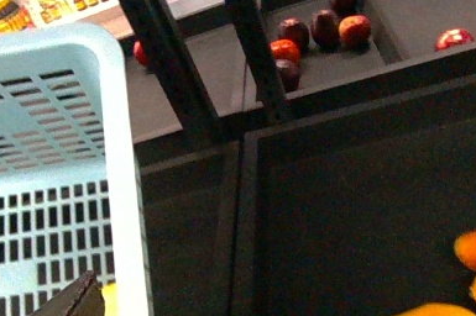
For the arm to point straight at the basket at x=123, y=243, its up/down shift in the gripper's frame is 122 millimeters down.
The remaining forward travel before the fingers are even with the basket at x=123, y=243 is 168 millimeters.
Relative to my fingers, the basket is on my left.
